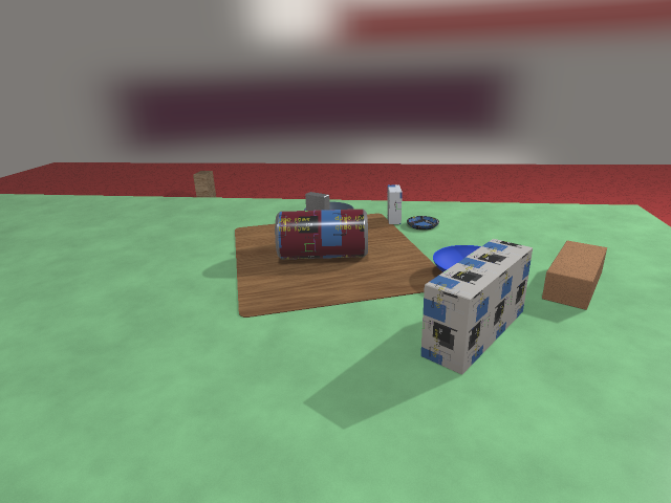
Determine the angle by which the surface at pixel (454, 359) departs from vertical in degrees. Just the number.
0
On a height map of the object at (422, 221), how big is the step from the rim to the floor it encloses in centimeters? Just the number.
0.6
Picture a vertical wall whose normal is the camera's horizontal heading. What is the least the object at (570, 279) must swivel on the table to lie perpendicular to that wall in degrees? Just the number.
37
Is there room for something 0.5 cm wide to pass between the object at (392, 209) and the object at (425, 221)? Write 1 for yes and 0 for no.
1
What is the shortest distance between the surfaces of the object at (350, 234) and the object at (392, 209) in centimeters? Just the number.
10.1
